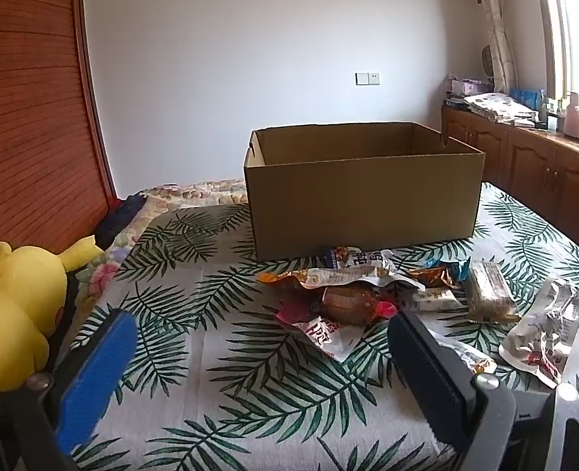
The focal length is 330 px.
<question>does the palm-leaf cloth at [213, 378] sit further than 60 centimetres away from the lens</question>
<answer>Nope</answer>
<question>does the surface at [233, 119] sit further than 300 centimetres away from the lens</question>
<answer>Nope</answer>
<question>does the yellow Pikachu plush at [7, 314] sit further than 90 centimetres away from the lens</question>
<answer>Nope</answer>
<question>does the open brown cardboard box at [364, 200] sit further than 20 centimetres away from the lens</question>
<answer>Yep</answer>
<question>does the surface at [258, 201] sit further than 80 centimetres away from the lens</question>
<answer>Nope</answer>
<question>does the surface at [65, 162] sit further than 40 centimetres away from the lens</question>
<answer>Yep</answer>
